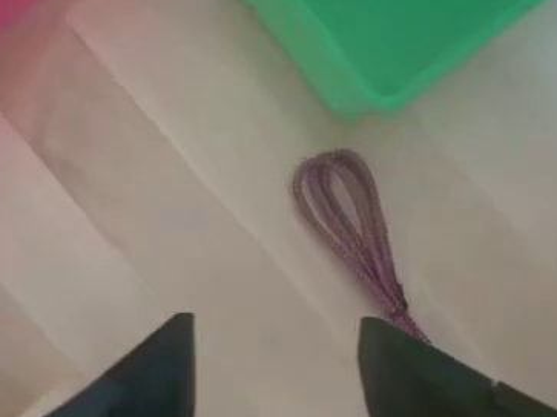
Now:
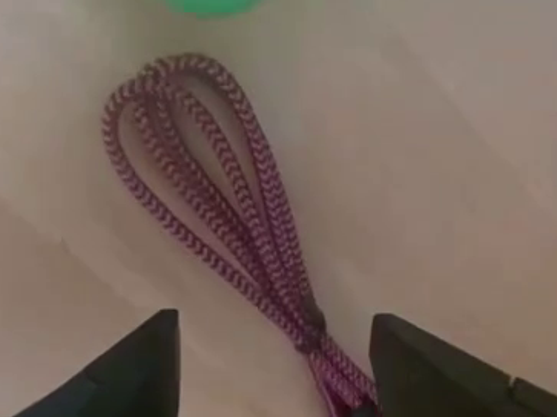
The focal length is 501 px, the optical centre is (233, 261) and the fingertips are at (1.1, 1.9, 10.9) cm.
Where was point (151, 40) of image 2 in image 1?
[324, 139]
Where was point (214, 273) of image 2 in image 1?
[345, 266]
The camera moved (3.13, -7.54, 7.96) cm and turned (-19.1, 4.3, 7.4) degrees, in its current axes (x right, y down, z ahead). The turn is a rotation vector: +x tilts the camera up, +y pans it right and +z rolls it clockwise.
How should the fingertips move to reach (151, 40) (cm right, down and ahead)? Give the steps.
In image 1: (324, 139)
Lens distortion: small
With the camera's turn undone = (324, 139) rotated by (19.1, -4.3, -7.4) degrees = (266, -69)
Parallax in x = 266 - 151 = 115 px
Pixels from centre = 266 - 233 = 33 px
Depth = (focal length * move right - pixels from centre * move ahead) / parallax = (501 * 3.13 - 33 * 7.96) / 115 = (1568.13 - 262.68) / 115 = 1305.45 / 115 = 11.4 cm
Right of the camera = (x - centre x) * depth / focal length = (151 - 233) * 11.4 / 501 = -1.9 cm
Down from the camera = (y - centre y) * depth / focal length = (40 - 261) * 11.4 / 501 = -5.0 cm
Offset = (right, down, depth) - fingertips = (-1.9, -5.0, 11.4) - (1.1, 1.9, 10.9) = (-3.0, -6.9, 0.5) cm
Is that point where the fingertips would close? no
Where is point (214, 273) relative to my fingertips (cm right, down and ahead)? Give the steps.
In image 1: (345, 266)
Lens distortion: small
With the camera's turn undone = (345, 266) rotated by (19.1, -4.3, -7.4) degrees = (300, 82)
Parallax in y = 82 - 273 = -191 px
Pixels from centre = 82 - 261 = -179 px
Depth = (focal length * move down - pixels from centre * move ahead) / parallax = (501 * (-7.54) - (-179) * 7.96) / (-191) = (-3777.54 - (-1424.84)) / (-191) = -2352.7 / (-191) = 12.3 cm
Right of the camera = (x - centre x) * depth / focal length = (214 - 233) * 12.3 / 501 = -0.5 cm
Down from the camera = (y - centre y) * depth / focal length = (273 - 261) * 12.3 / 501 = 0.3 cm
Offset = (right, down, depth) - fingertips = (-0.5, 0.3, 12.3) - (1.1, 1.9, 10.9) = (-1.6, -1.6, 1.4) cm
Is that point where the fingertips would close? no
